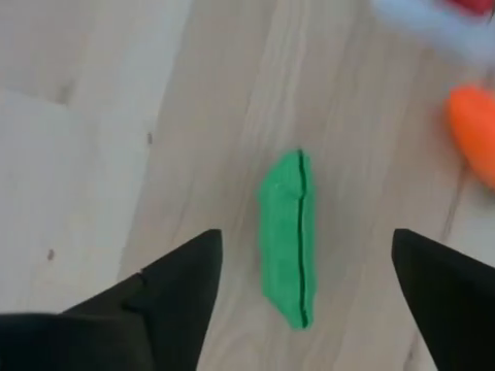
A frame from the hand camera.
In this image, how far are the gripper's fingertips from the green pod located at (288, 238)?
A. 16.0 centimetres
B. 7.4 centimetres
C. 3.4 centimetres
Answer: B
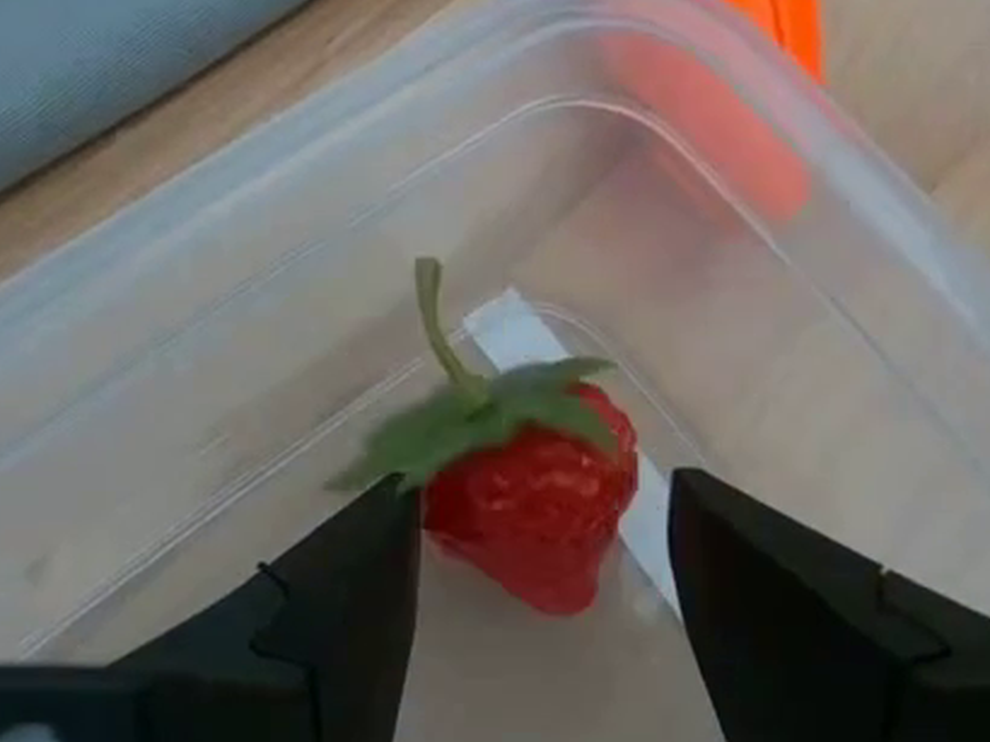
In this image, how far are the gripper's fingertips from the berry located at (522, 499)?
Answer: 0.7 centimetres
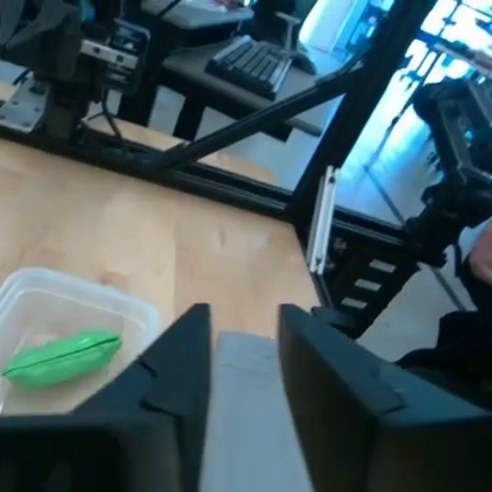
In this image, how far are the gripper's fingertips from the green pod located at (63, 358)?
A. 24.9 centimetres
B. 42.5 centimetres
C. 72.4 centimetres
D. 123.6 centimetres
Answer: A
